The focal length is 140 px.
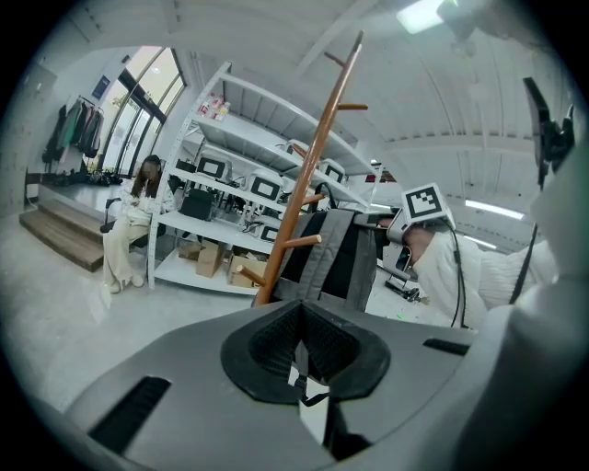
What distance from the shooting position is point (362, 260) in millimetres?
273

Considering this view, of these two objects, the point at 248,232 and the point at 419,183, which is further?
the point at 419,183

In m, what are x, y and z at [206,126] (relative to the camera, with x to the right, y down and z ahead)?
(-0.697, -0.839, 0.810)

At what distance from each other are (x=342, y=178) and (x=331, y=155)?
38.3cm

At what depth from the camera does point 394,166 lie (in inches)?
92.51

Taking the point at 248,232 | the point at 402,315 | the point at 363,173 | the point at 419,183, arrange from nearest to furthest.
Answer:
the point at 248,232
the point at 363,173
the point at 402,315
the point at 419,183

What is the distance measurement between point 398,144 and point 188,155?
26.152 feet

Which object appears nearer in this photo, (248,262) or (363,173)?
(248,262)

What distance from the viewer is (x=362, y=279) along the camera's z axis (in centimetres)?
26.2

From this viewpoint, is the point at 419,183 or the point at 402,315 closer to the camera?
the point at 402,315

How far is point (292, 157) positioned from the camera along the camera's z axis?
3.469ft

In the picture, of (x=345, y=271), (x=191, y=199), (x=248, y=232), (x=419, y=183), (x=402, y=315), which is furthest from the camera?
(x=419, y=183)

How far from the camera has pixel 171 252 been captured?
1160 mm

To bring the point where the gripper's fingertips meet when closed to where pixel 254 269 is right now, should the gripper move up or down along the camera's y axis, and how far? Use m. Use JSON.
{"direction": "down", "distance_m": 0.268}

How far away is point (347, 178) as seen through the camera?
6.525 ft

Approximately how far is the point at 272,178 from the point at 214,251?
31.22 inches

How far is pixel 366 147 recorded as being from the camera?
1941 millimetres

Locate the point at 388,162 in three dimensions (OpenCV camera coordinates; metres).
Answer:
(1.828, -1.408, 2.260)

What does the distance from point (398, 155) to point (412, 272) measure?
3205 mm

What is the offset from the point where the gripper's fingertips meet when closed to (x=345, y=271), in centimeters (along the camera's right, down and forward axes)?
(9.5, 2.6, 16.4)

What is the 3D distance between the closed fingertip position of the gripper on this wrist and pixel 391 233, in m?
0.193

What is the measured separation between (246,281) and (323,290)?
3.668 feet

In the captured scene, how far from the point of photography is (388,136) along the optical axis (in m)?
1.870

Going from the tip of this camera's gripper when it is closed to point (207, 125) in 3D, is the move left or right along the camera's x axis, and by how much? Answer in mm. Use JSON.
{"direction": "left", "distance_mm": 646}

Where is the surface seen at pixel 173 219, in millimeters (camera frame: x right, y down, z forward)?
(-931, -109, 852)

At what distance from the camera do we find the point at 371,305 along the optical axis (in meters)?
2.100

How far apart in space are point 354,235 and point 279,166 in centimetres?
137.2
